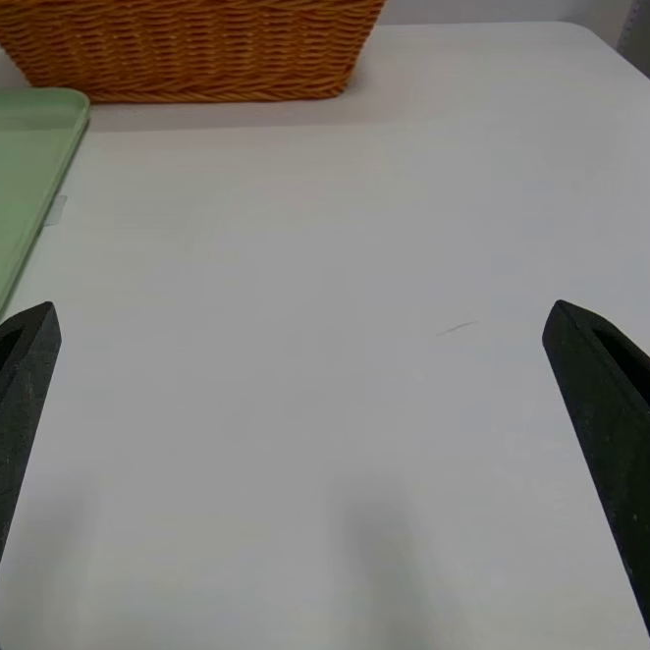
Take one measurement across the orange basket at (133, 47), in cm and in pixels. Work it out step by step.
True size ≈ 24.0 cm
Opposite edges: (1, 47), (361, 47)
Size in the image = 361 - 1 = 360 px
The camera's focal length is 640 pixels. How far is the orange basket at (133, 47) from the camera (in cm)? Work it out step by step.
Distance from the camera = focal length · true size / size in the image = 640 · 24.0 / 360 = 42.7 cm
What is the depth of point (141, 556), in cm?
20.1
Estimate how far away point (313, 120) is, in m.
0.430
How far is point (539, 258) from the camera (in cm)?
30.8
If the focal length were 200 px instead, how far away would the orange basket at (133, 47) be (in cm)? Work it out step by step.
Distance from the camera = focal length · true size / size in the image = 200 · 24.0 / 360 = 13.3 cm
